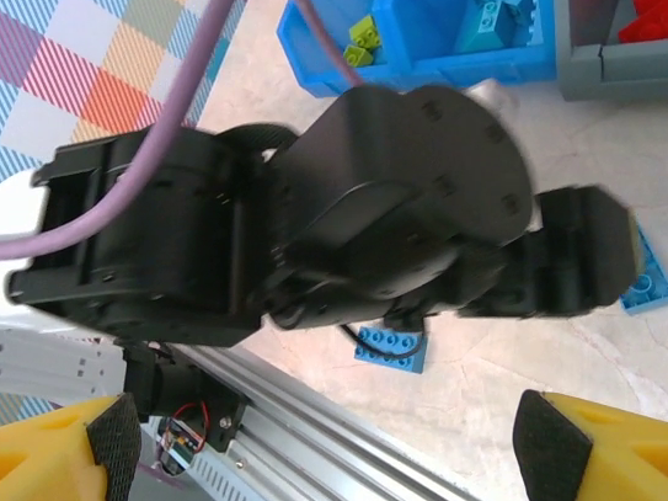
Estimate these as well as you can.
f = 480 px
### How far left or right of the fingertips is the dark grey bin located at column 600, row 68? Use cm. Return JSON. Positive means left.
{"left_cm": -20.4}

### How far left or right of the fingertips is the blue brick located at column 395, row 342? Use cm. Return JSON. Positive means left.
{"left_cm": -6.7}

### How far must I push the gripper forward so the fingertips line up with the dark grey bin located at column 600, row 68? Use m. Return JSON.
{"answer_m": 0.302}

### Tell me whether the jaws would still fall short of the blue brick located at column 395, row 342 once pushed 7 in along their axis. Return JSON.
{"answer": true}

